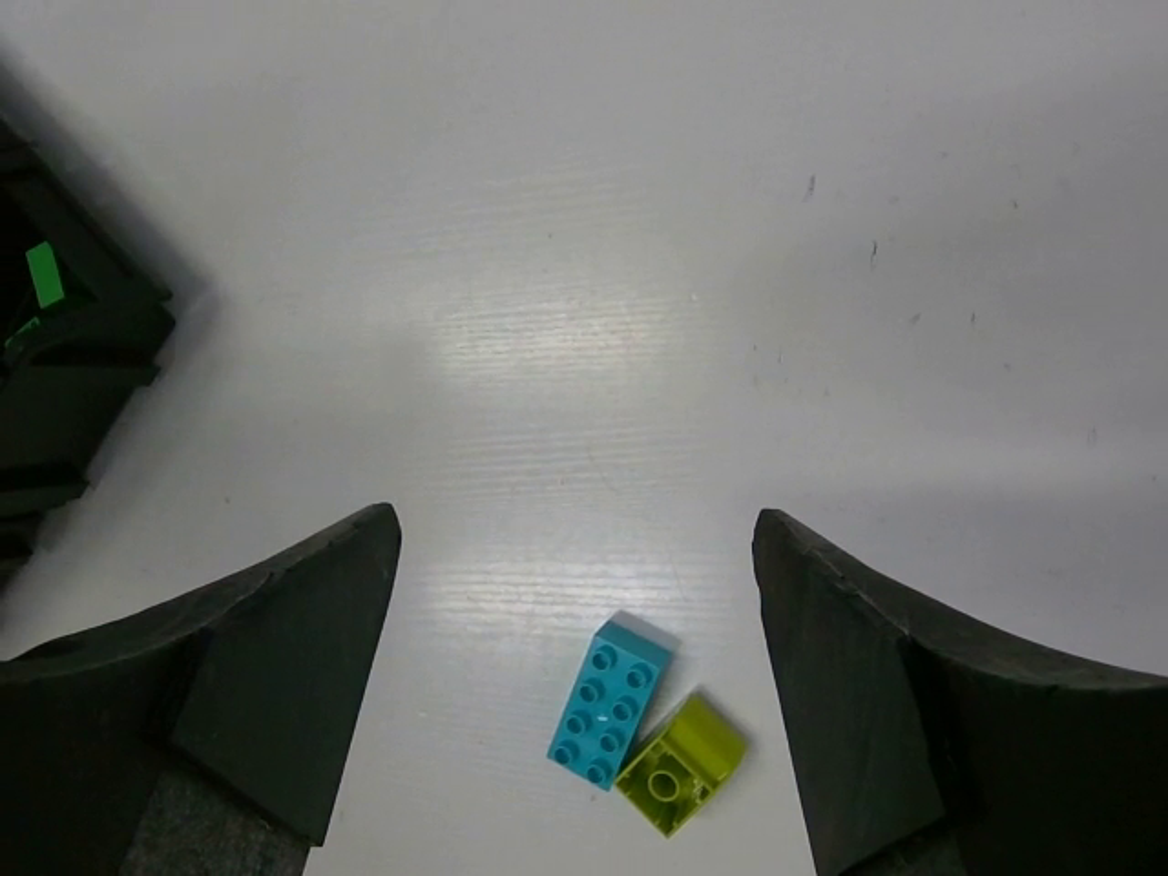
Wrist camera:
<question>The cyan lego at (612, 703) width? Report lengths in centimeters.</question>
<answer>3.2 cm</answer>
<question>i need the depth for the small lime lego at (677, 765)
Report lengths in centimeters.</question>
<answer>30.0 cm</answer>
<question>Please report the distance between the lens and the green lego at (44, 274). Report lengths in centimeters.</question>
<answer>37.0 cm</answer>
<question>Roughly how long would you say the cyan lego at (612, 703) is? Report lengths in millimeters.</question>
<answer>67 mm</answer>
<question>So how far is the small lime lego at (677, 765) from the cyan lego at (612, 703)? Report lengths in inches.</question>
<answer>1.5 in</answer>
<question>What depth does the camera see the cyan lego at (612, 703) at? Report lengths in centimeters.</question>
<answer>30.1 cm</answer>
